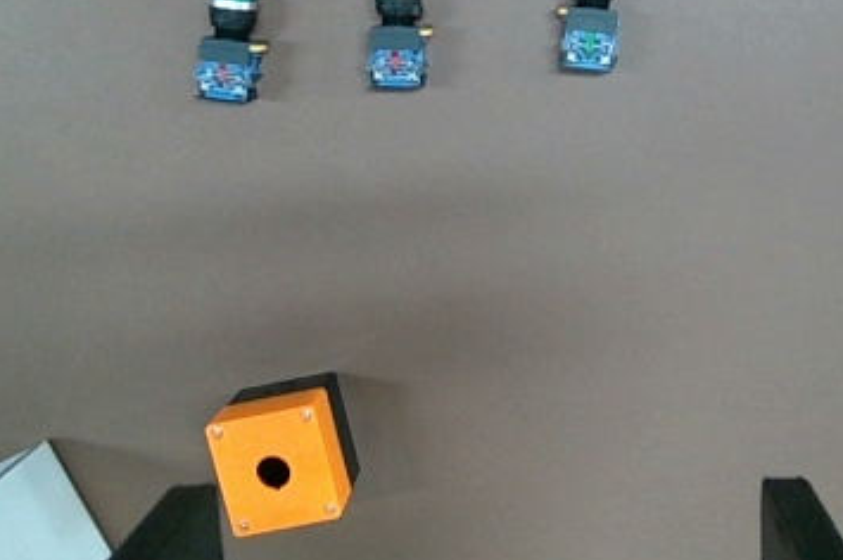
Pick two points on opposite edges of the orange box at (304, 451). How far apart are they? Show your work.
Real span ≈ 8.8 cm
Edges: (216, 471), (353, 440)
Span in pixels = √((353 - 216)² + (471 - 440)²) = 140 px
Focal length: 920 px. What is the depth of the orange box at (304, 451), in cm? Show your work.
Depth = focal length · real span / span in pixels = 920 · 8.8 / 140 = 57.8 cm
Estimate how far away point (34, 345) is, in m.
0.64
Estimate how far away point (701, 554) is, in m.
0.66
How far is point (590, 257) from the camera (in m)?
0.63
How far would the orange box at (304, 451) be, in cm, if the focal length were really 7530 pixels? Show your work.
Depth = focal length · real span / span in pixels = 7530 · 8.8 / 140 = 473.3 cm
